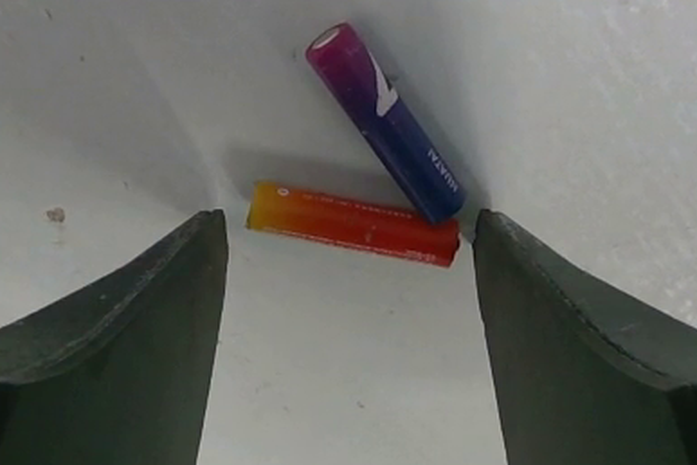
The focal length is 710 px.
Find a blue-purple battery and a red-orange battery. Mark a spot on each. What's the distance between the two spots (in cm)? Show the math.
Blue-purple battery: pixel (341, 56), depth ≈ 12.9 cm
Red-orange battery: pixel (389, 231), depth ≈ 14.7 cm
Difference across the image ≈ 3.5 cm
Depth difference = 14.7 − 12.9 = 1.8 cm
Straight-line distance = √(difference across the image² + depth difference²) = √(3.5² + 1.8²) = 3.9 cm
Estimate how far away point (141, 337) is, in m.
0.09
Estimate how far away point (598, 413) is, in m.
0.07
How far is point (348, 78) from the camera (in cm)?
13.1
